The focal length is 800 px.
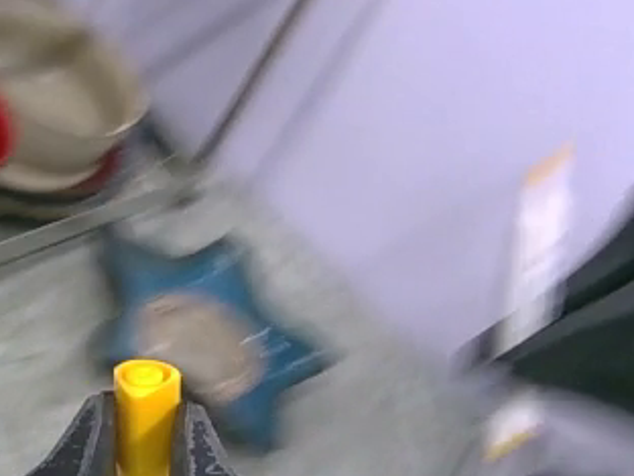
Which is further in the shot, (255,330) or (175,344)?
(255,330)

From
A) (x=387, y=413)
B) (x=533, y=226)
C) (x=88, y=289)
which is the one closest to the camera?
(x=533, y=226)

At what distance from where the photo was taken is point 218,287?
668mm

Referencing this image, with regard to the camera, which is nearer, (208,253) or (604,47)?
(208,253)

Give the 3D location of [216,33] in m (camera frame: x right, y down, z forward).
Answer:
(-0.109, -0.216, 0.868)

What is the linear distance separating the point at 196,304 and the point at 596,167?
0.372 meters

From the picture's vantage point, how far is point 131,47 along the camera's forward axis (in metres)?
0.916

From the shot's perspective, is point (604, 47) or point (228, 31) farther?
point (228, 31)

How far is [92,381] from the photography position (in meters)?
0.540

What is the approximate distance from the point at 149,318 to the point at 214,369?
0.065m

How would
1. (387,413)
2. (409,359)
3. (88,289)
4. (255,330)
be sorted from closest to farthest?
1. (88,289)
2. (255,330)
3. (387,413)
4. (409,359)

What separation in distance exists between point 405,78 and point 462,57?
55 millimetres

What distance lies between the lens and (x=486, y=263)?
2.673 feet

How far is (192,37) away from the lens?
881 millimetres

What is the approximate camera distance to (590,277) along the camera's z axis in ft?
1.096

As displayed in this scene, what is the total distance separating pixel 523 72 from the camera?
0.757m

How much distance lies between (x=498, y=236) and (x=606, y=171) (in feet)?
0.359

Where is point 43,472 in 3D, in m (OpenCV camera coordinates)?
(-0.035, 0.030, 0.097)

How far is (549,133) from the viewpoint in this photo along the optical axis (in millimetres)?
762

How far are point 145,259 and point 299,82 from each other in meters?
0.309

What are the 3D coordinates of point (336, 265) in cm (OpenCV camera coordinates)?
(1.9, 3.1, 88.1)

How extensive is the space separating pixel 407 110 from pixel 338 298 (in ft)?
0.631

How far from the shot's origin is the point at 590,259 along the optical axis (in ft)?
1.125
